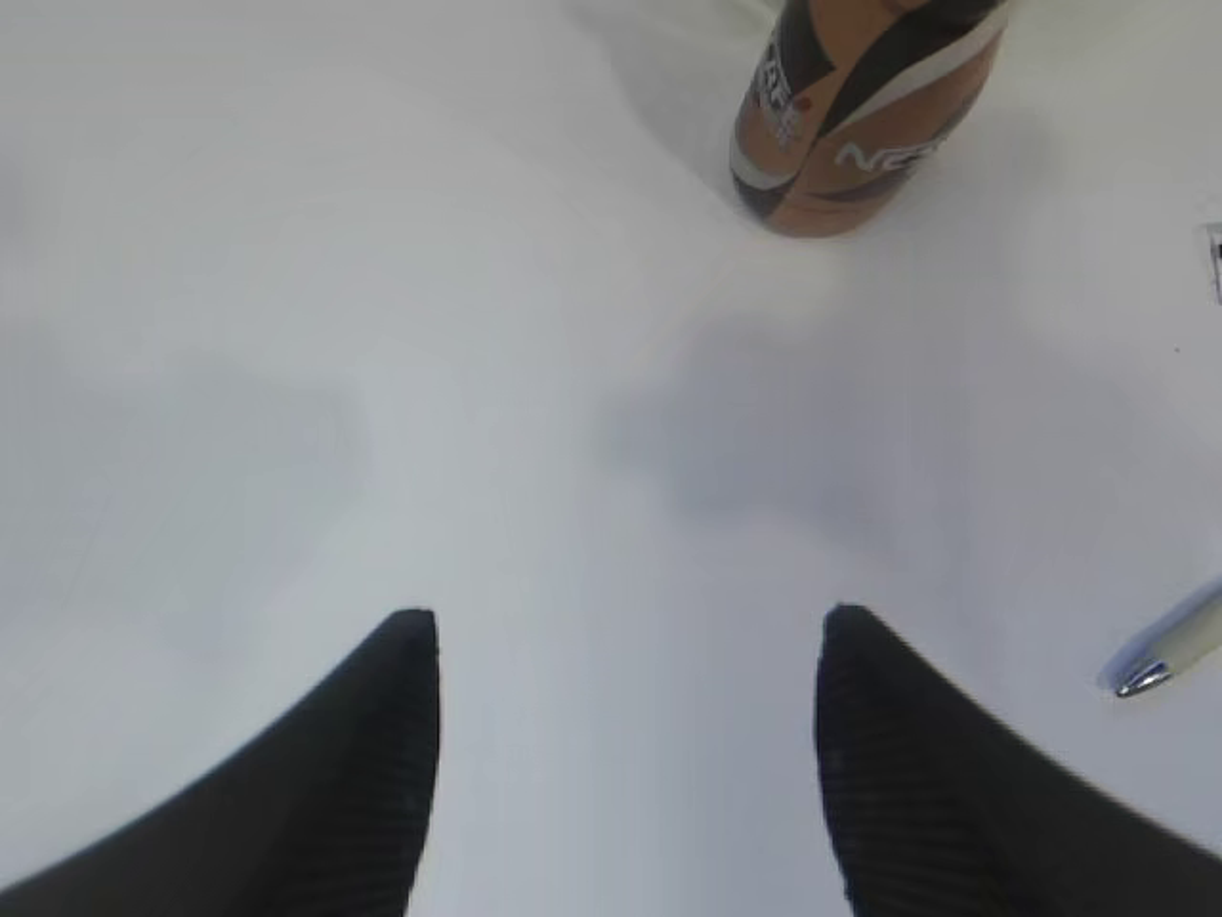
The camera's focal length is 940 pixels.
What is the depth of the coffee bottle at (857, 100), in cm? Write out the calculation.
Real size ≈ 5.4 cm
Edges: (762, 61), (944, 137)
Size in the image = √((944 - 762)² + (137 - 61)²) = 197 px
Depth = focal length × real size / size in the image = 940 × 5.4 / 197 = 25.8 cm
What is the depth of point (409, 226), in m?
0.313
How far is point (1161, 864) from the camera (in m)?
0.067
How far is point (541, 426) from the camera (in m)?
0.303
